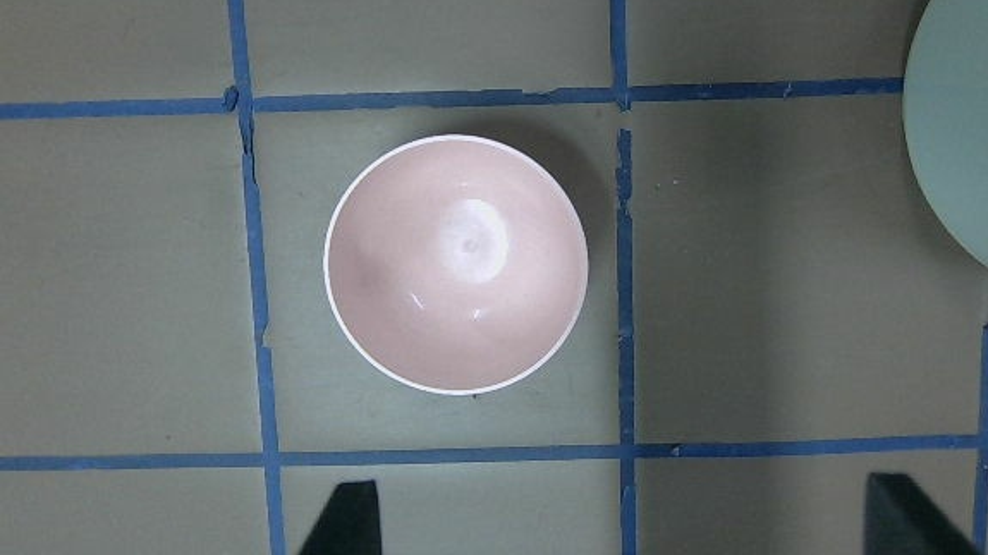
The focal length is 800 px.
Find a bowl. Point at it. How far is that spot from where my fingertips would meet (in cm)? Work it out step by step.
Where the fingertips would meet: pixel (616, 500), depth ≈ 16.0 cm
Bowl: pixel (456, 250), depth ≈ 51.2 cm
Ahead = object depth − fingertip depth = 51.2 − 16.0 = 35.2 cm
Right of the fingertips ≈ -7.6 cm
Down from the fingertips ≈ -3.5 cm
Total distance = √(ahead² + right² + down²) = √(35.2² + (-7.6)² + (-3.5)²) = 36.2 cm
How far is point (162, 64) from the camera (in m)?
0.502
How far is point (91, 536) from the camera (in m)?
0.546
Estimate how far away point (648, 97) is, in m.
0.504
